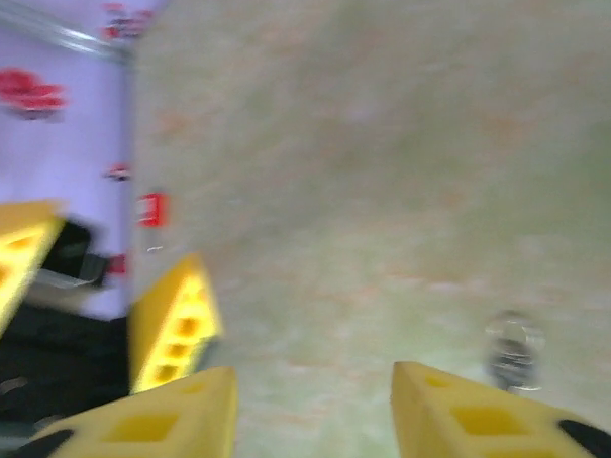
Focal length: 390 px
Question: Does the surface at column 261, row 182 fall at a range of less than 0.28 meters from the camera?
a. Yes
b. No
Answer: b.

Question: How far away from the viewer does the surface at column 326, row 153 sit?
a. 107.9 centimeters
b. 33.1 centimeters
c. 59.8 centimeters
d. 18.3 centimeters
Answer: b.

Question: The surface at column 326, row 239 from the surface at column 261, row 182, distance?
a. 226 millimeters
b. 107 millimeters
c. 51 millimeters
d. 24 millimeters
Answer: b.

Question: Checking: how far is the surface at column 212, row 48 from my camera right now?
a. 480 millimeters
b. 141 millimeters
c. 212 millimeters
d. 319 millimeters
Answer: a.

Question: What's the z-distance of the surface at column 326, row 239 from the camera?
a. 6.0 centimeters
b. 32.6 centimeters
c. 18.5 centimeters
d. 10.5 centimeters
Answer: b.

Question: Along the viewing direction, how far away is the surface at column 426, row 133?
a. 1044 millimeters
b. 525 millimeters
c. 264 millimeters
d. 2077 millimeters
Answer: c.

